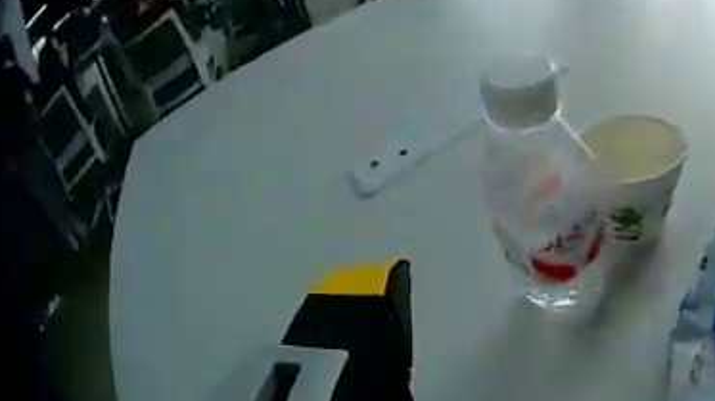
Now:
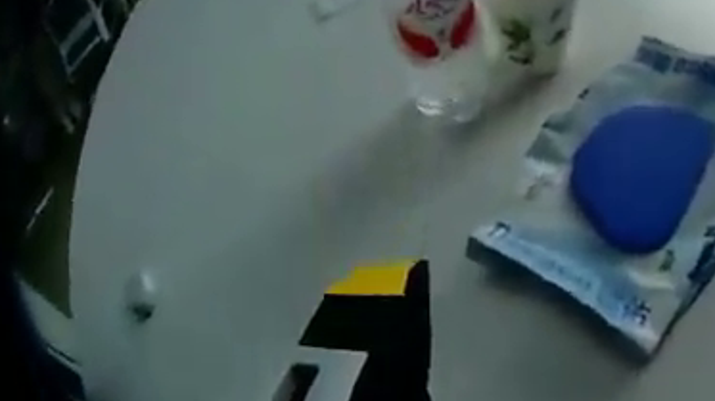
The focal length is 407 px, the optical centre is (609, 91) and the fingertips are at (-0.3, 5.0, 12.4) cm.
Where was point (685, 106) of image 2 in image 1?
out of view
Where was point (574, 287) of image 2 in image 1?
out of view
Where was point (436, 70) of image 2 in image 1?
[566, 284]
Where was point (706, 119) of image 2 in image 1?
out of view
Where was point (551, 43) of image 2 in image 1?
[658, 218]
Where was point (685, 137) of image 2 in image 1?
out of view
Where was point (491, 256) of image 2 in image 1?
out of view
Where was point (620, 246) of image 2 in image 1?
out of view
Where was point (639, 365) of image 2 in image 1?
out of view
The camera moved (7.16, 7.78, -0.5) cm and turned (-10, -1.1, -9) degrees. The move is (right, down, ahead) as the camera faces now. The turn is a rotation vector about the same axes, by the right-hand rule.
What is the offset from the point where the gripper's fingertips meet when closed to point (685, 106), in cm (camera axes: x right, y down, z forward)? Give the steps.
Same point in image 1: out of view, so can't triangulate
Depth by eye ≈ 28.4 cm
Right of the camera = (x - centre x) · depth / focal length = (685 - 609) · 28.4 / 407 = 5.3 cm
Down from the camera = (y - centre y) · depth / focal length = (106 - 91) · 28.4 / 407 = 1.0 cm
From the fingertips = (right, down, depth) - fingertips = (5.3, 1.0, 28.4) - (-0.3, 5.0, 12.4) = (5.6, -4.0, 16.0) cm
Would the fingertips close on that exact spot? no
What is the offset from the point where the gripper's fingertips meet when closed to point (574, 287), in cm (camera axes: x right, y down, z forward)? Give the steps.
Same point in image 1: out of view, so can't triangulate
Depth by eye ≈ 17.3 cm
Right of the camera ≈ -1.6 cm
Down from the camera ≈ 9.1 cm
From the fingertips = (right, down, depth) - fingertips = (-1.6, 9.1, 17.3) - (-0.3, 5.0, 12.4) = (-1.3, 4.1, 4.9) cm
Would the fingertips close on that exact spot? no
